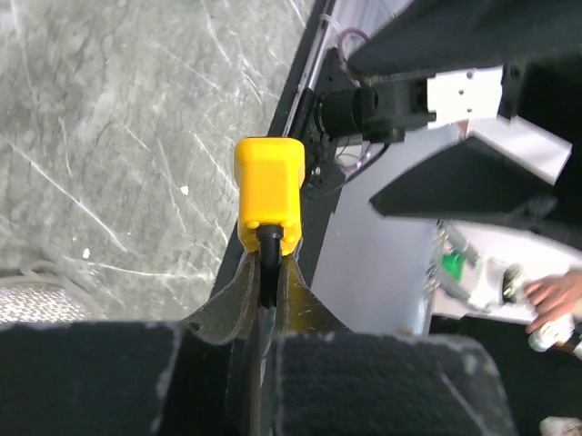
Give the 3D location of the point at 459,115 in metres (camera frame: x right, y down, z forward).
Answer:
(0.185, -0.114, 0.385)

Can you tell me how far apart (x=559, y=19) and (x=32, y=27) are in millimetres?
322

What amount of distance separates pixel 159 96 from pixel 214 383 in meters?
0.332

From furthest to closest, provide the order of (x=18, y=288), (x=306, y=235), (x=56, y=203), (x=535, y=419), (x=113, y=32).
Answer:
(x=535, y=419)
(x=306, y=235)
(x=113, y=32)
(x=56, y=203)
(x=18, y=288)

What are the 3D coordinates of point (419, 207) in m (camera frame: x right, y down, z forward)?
(0.067, -0.007, 0.183)

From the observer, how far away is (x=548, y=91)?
172mm

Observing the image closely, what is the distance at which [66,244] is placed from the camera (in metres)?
0.282

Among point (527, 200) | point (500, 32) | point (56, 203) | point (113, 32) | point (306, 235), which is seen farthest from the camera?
point (306, 235)

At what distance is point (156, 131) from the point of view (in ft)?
1.090

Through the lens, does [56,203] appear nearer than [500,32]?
No

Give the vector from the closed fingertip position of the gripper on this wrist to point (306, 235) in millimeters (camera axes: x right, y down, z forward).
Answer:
(29, 3, 338)

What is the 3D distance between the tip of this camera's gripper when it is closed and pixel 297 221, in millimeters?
26

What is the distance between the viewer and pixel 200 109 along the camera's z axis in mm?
365

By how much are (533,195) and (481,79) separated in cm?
26.4

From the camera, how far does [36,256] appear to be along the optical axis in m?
0.268

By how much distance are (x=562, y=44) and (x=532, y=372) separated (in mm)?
910

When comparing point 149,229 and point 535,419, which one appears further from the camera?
point 535,419

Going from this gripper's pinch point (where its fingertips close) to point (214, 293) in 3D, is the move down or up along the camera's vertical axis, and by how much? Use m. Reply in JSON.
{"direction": "down", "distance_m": 0.063}

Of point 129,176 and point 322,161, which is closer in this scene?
point 129,176

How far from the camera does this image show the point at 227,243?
0.400 meters

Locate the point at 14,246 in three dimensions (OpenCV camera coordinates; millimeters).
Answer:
(-202, 19, 258)

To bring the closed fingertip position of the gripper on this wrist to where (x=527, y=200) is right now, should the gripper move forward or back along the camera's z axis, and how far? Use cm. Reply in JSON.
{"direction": "forward", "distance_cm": 2.1}

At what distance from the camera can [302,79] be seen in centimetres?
47.2

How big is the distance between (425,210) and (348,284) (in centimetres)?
40.3

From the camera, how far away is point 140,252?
0.326m

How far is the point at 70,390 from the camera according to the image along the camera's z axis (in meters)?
0.031

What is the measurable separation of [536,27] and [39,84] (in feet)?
1.016
